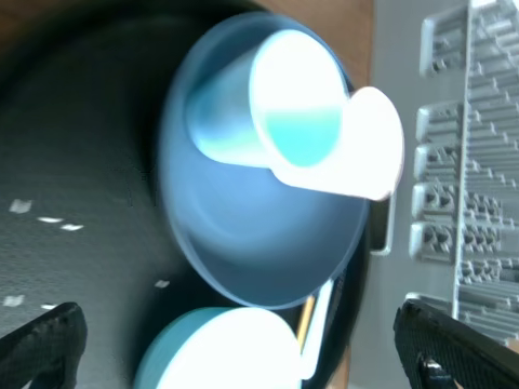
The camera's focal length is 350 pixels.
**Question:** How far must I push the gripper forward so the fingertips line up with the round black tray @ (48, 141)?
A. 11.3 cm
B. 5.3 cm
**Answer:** A.

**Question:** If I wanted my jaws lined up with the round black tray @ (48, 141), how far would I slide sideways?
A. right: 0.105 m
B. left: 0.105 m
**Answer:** B.

